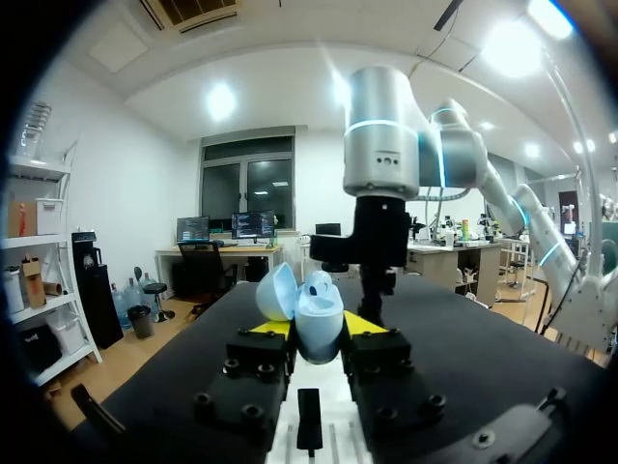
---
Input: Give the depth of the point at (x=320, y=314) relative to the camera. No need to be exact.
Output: 9cm
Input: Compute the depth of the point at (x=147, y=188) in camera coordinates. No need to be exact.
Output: 177cm
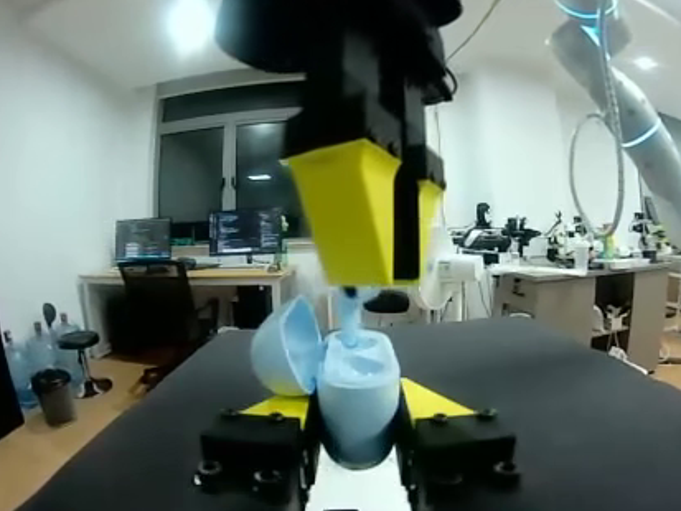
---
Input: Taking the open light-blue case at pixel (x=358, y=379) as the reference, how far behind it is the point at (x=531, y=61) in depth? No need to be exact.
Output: 234cm
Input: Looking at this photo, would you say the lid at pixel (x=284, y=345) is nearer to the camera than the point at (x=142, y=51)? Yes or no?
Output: yes
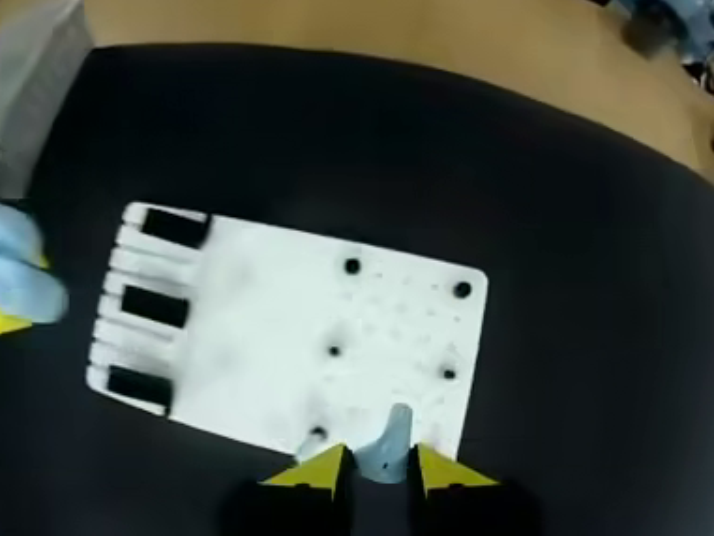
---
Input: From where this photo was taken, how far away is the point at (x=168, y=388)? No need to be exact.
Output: 26cm
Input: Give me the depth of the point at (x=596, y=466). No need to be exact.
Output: 26cm
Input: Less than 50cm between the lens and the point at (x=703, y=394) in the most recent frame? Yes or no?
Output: yes
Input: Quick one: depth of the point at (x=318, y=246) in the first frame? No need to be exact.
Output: 23cm
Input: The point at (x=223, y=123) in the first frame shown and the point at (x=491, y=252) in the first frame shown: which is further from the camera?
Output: the point at (x=223, y=123) in the first frame shown
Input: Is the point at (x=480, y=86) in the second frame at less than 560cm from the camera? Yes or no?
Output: yes
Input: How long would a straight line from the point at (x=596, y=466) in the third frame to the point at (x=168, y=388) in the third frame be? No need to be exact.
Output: 35cm
